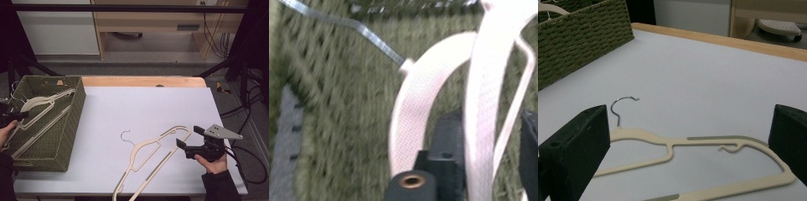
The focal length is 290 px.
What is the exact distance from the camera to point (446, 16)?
28.3 centimetres

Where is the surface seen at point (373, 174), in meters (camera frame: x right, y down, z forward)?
(-0.020, 0.052, 0.210)

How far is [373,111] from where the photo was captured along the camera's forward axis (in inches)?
9.39

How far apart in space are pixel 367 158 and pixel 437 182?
146 millimetres

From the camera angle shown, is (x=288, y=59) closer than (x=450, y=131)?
No

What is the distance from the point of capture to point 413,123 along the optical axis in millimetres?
135

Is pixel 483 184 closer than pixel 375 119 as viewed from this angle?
Yes

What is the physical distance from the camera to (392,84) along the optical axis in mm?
250

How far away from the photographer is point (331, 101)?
195 mm

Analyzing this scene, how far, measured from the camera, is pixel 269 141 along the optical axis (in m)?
0.109

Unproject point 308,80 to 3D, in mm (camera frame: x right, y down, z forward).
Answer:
(-45, -9, 155)

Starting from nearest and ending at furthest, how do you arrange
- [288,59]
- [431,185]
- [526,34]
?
[431,185]
[288,59]
[526,34]

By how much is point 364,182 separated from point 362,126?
0.045 m

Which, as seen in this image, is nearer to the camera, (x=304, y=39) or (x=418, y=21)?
(x=304, y=39)

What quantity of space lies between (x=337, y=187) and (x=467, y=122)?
0.119 m

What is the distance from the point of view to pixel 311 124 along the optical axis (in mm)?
155

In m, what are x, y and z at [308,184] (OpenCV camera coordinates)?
(-0.042, 0.038, 0.141)

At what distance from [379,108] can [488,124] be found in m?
0.152

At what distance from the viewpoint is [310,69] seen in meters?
0.162

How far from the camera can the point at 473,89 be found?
9.3cm

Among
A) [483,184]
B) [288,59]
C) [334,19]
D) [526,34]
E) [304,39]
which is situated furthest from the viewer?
[526,34]

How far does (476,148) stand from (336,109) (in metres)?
0.129

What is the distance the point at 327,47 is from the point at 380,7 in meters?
0.104
